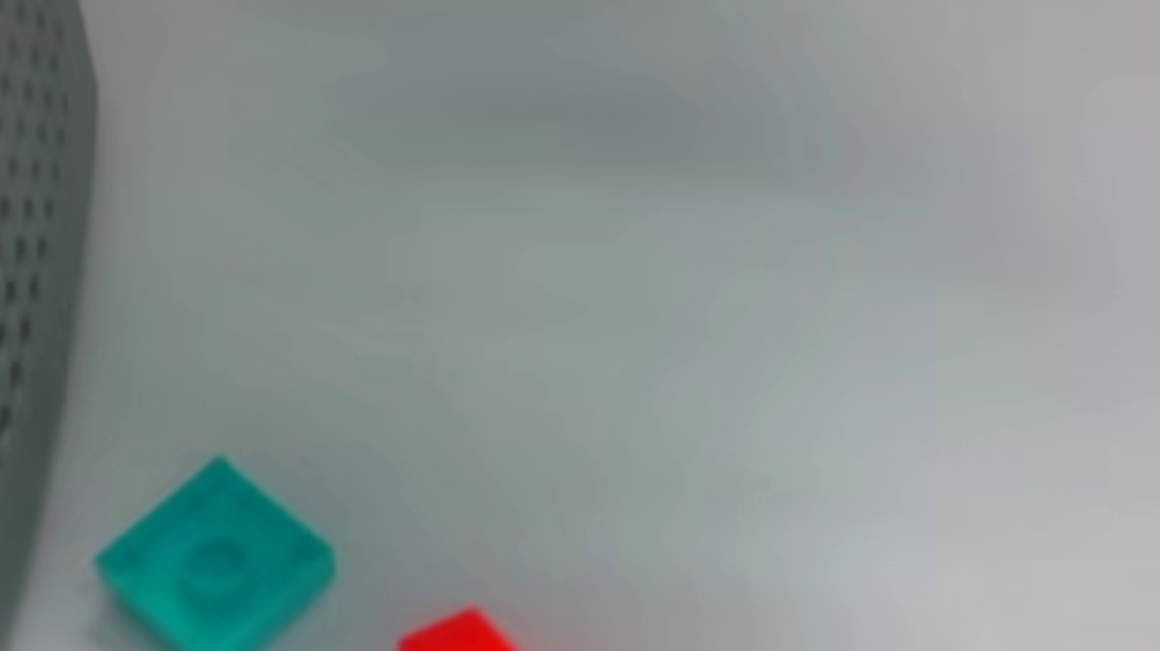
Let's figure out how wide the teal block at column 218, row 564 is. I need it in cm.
3.4
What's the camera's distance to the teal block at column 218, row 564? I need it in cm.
27.6
